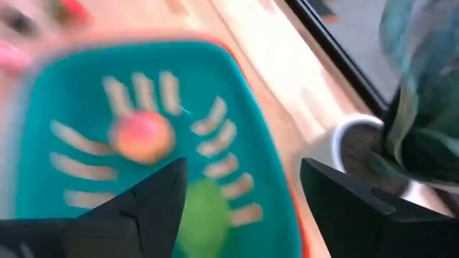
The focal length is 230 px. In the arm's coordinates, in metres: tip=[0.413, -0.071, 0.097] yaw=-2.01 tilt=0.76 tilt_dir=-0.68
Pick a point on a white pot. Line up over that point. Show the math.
White pot: at (351, 146)
Going straight down, the gripper lands at: (202, 197)
Gap right in the picture ~ 0.137 m
Gap up in the picture ~ 0.047 m
Picture right, in the arm's axes = (cos(yaw), sin(yaw)) = (cos(-2.01), sin(-2.01)) = (-0.425, -0.905)
Picture up, in the arm's axes = (-sin(yaw), cos(yaw)) = (0.905, -0.425)
Move = gap right * picture right + gap up * picture up = 0.137 * (-0.425, -0.905) + 0.047 * (0.905, -0.425) = (-0.016, -0.144) m
Target = tip + move = (0.413, -0.071) + (-0.016, -0.144) = (0.397, -0.215) m
Distance to move = sqrt((-0.016)**2 + (-0.144)**2) = 0.145 m
Lined up before moving (within 0.02 m)? 0.145 >= 0.02, so no
